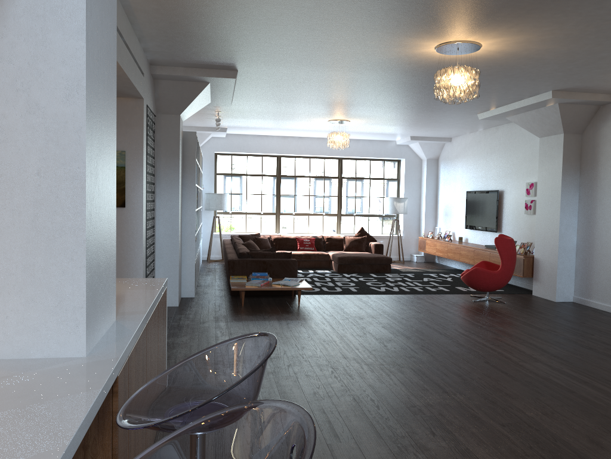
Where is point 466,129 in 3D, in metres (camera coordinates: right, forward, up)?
(3.35, 10.98, 2.06)

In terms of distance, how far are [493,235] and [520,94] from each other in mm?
3752

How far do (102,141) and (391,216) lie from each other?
1184 cm

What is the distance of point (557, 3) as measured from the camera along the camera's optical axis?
4041 mm

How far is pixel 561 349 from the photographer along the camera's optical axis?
212 inches

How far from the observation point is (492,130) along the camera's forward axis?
10.5m

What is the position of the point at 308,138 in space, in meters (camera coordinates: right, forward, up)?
(0.08, 12.82, 2.20)

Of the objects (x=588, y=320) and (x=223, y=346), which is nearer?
(x=223, y=346)

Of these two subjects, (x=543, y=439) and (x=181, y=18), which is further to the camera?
(x=181, y=18)

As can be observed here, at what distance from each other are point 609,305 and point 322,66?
5.16m

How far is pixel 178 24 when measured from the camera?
4.72 m

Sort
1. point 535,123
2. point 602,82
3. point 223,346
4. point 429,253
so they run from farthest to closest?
point 429,253
point 535,123
point 602,82
point 223,346

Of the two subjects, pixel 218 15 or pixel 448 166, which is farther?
pixel 448 166

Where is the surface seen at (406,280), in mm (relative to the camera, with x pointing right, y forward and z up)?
(1893, 9965, -950)

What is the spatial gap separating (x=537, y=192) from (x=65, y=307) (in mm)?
8132

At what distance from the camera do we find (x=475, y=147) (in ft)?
36.8

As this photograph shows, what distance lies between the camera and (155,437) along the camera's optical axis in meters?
3.21

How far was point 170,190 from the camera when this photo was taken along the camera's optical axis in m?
7.00

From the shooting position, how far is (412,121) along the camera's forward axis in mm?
10017

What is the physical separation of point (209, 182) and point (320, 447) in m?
9.94

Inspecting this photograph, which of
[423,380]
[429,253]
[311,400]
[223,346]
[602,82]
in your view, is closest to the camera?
[223,346]

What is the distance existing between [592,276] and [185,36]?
6.47m

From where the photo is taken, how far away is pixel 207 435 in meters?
1.24
